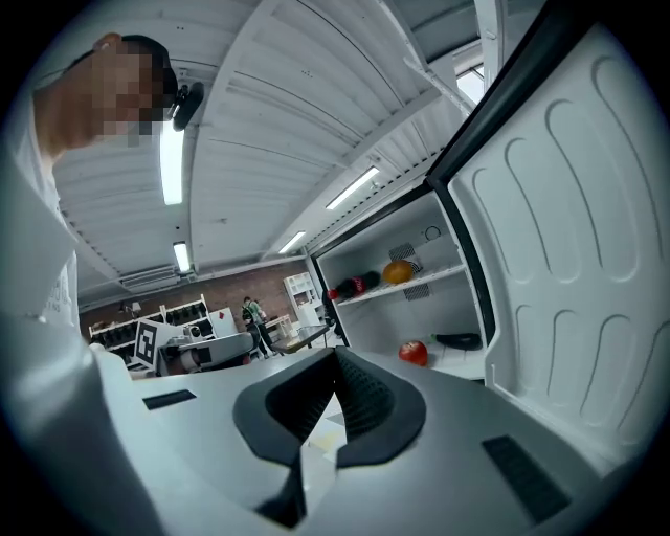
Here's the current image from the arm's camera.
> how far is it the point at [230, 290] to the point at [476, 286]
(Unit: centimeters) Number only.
481.9
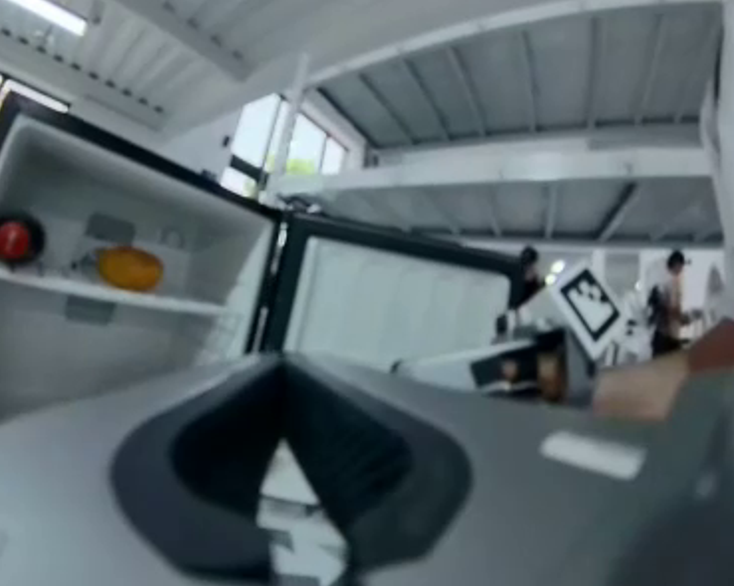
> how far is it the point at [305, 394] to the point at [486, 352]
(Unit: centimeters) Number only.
14.9
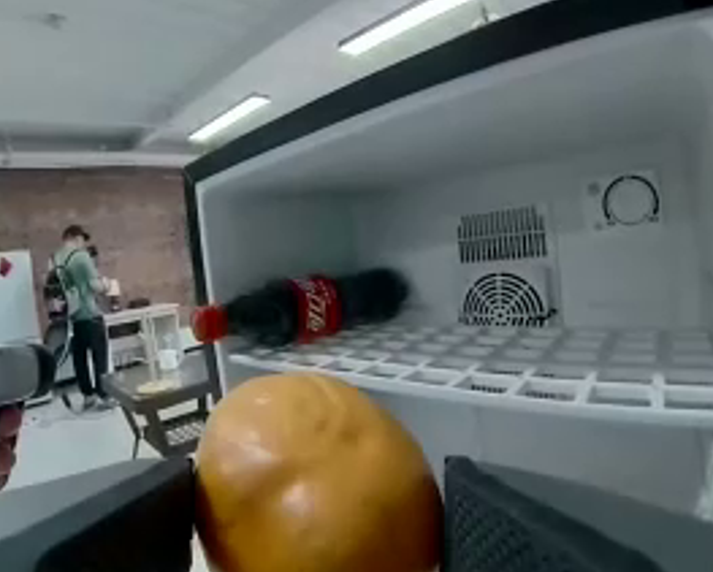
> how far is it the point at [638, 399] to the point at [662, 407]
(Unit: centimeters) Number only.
1.9
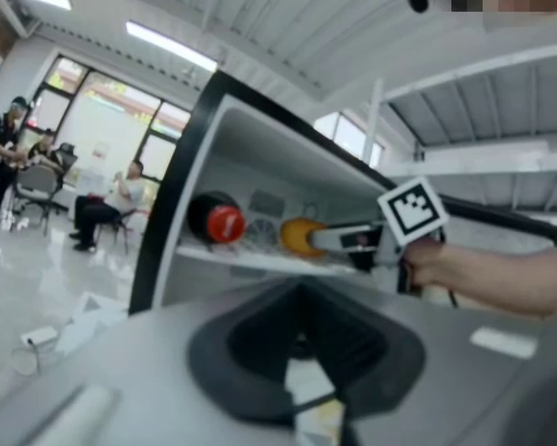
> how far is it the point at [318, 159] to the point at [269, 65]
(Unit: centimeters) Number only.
228.7
